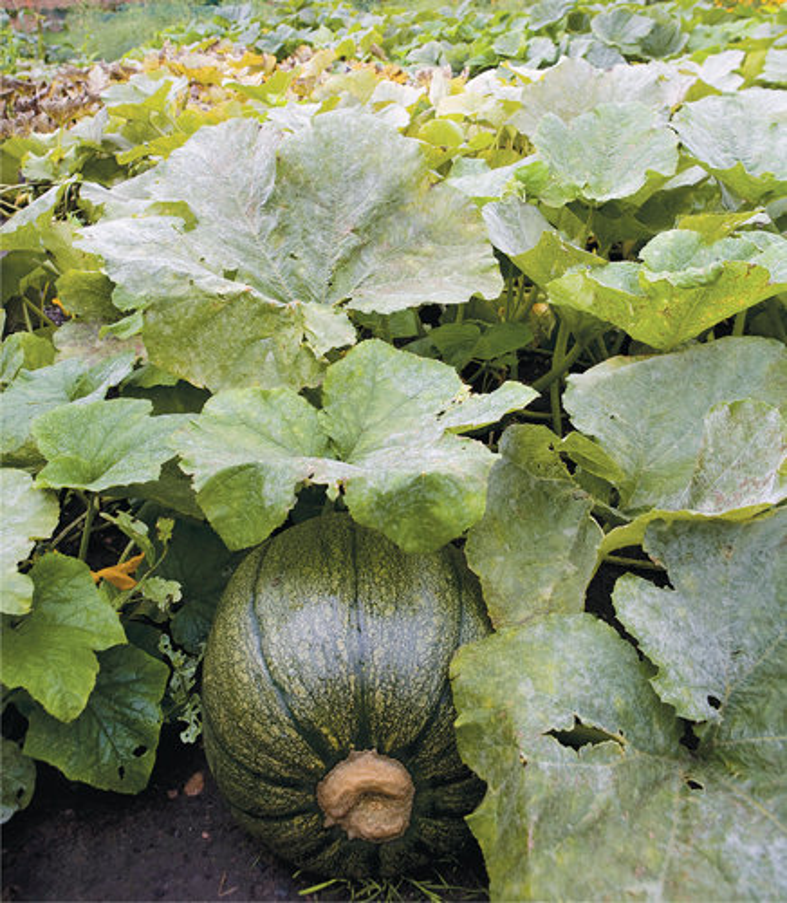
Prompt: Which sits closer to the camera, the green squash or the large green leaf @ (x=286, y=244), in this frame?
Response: the green squash

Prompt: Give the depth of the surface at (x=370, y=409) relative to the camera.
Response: about 1129 mm

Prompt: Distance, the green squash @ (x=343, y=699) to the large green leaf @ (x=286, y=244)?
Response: about 497 mm

